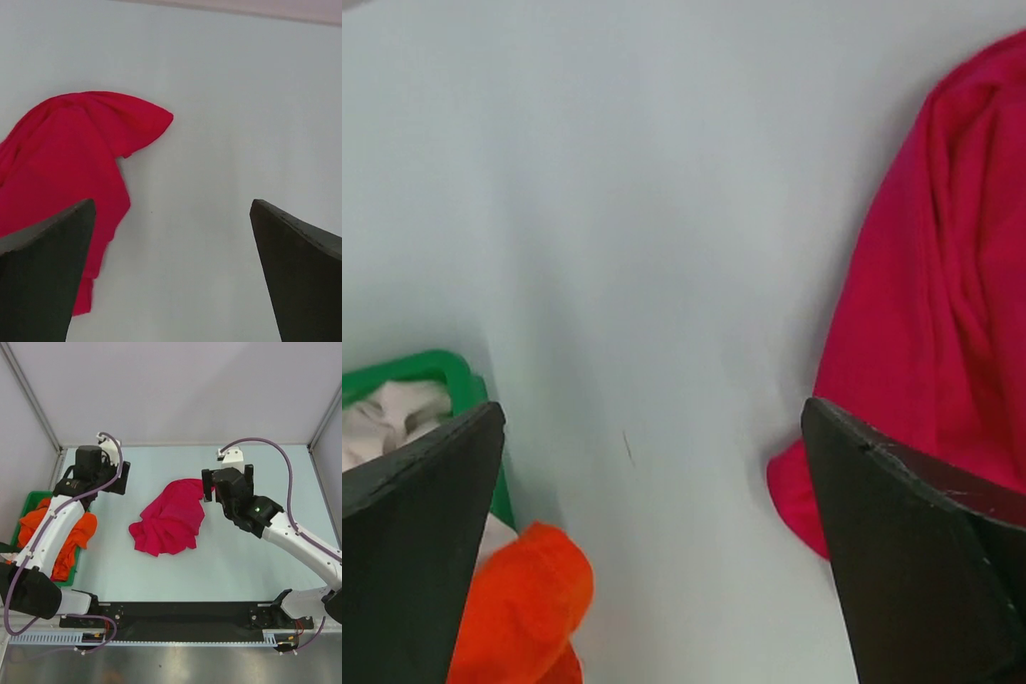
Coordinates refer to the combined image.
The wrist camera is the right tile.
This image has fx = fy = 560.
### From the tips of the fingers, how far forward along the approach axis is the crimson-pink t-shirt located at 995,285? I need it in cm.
13.6 cm

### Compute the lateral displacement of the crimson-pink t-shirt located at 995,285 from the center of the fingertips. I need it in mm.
Right 187 mm

